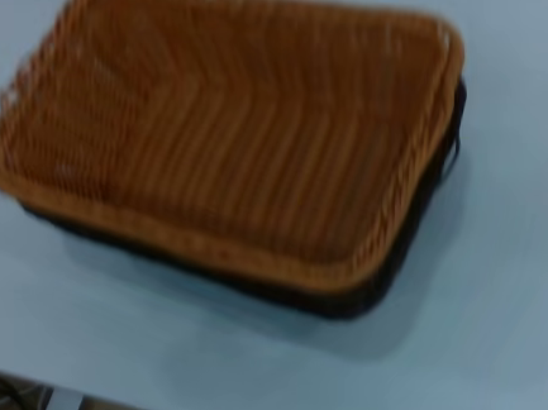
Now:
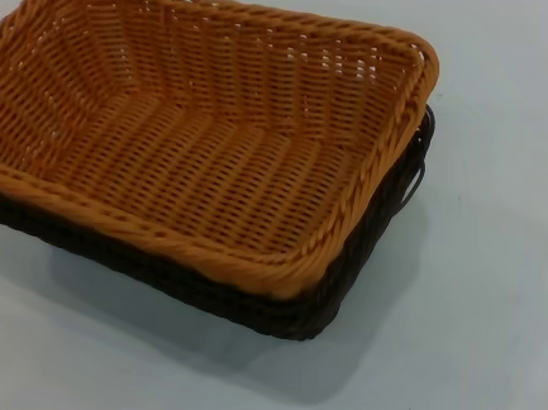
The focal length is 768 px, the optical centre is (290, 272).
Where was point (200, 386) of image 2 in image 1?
[276, 357]
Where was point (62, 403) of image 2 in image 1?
[160, 383]
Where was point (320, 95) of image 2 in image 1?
[352, 74]
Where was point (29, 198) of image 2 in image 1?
[103, 228]
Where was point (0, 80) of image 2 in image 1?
[51, 99]
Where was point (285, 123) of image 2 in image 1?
[321, 98]
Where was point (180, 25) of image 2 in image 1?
[208, 21]
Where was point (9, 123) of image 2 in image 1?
[67, 137]
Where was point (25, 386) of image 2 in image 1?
[126, 371]
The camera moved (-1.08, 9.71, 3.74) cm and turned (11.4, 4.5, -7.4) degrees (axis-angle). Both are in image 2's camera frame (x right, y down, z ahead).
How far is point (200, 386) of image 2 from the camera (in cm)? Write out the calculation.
In image 1: (276, 357)
Lens distortion: small
With the camera's turn undone = (276, 357) rotated by (-11.4, -4.5, 7.4) degrees = (192, 511)
Shift in y = 511 − 386 = 125 px
Pixels from centre = 511 − 272 = 239 px
Depth = (focal length × move down − pixels from centre × move ahead) ÷ shift = (768 × 9.71 − 239 × 3.74) ÷ 125 = (7457.28 − 893.86) ÷ 125 = 6563.42 ÷ 125 = 52.5 cm
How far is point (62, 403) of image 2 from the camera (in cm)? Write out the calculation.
In image 1: (160, 383)
Lens distortion: small
With the camera's turn undone = (160, 383) rotated by (-11.4, -4.5, 7.4) degrees = (64, 526)
Shift in y = 526 − 403 = 123 px
Pixels from centre = 526 − 272 = 254 px
Depth = (focal length × move down − pixels from centre × move ahead) ÷ shift = (768 × 9.71 − 254 × 3.74) ÷ 123 = (7457.28 − 949.96) ÷ 123 = 6507.32 ÷ 123 = 52.9 cm
